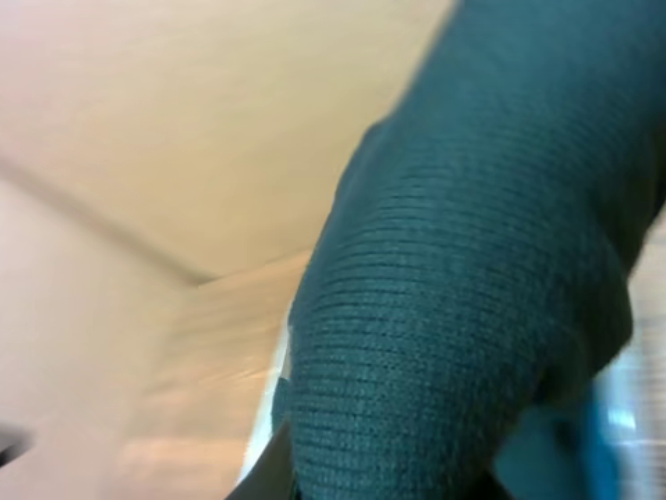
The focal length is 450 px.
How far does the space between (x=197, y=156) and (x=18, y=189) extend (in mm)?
464

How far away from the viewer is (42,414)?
0.929 meters

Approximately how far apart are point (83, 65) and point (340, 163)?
398mm

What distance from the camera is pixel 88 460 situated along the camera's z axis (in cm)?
96.9

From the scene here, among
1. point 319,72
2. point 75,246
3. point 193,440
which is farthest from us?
point 75,246

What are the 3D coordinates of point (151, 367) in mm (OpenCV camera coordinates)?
(-424, 277, 1101)

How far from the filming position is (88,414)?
988mm

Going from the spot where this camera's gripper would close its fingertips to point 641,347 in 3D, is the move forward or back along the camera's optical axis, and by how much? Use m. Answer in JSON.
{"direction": "forward", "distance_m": 0.322}

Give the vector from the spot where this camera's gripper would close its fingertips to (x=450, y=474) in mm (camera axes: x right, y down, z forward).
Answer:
(7, -5, -37)

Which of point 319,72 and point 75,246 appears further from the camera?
point 75,246

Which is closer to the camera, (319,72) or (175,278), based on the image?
(319,72)

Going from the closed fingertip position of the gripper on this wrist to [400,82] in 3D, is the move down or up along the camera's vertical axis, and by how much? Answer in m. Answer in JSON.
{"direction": "up", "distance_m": 0.249}

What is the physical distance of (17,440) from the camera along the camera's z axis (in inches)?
15.03

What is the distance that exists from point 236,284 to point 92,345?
0.328 meters

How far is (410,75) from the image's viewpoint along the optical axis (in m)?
0.557

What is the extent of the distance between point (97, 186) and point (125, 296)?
11.07 inches

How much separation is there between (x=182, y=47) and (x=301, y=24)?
0.177m

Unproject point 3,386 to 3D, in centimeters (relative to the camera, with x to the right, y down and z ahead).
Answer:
(-61.4, 25.6, 89.4)

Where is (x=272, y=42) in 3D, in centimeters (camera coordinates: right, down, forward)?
(-7.4, -26.0, 57.0)

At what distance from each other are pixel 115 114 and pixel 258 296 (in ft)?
1.400

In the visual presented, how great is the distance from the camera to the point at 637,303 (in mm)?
442

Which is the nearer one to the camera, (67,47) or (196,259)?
(67,47)

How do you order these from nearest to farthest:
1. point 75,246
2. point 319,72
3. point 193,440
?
point 319,72, point 193,440, point 75,246

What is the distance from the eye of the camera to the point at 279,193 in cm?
81.2

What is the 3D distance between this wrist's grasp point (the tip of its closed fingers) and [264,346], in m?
0.777

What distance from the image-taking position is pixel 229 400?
0.830 metres

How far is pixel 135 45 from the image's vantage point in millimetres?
629
